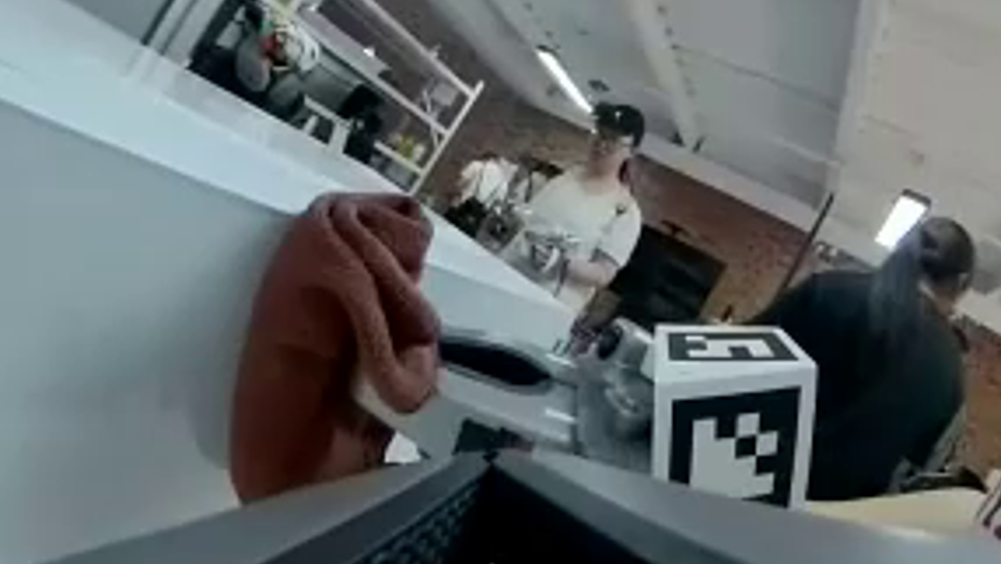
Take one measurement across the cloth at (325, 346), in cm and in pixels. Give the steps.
Actual size ≈ 7.9 cm
Opposite edges: (243, 346), (439, 346)
Apparent size = 439 - 243 = 196 px
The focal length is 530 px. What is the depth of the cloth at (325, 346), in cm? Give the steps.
Depth = focal length · actual size / apparent size = 530 · 7.9 / 196 = 21.4 cm
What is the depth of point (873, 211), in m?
3.63
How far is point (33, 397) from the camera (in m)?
0.14
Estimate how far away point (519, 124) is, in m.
4.21
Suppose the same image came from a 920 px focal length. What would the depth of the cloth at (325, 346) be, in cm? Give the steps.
Depth = focal length · actual size / apparent size = 920 · 7.9 / 196 = 37.1 cm
